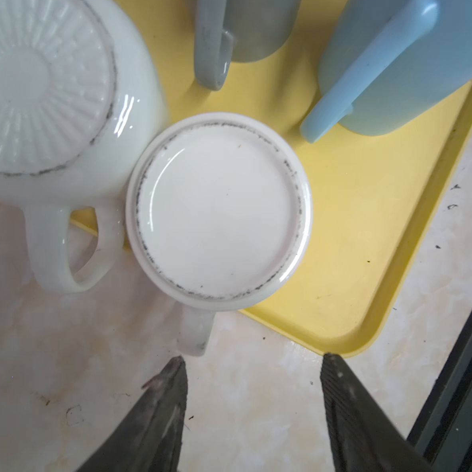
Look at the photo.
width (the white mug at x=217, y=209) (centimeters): 8.1
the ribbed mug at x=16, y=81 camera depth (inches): 4.0
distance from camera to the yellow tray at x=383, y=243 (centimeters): 19.9
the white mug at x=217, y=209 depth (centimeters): 11.4
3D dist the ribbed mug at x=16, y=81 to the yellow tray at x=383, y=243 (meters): 0.221
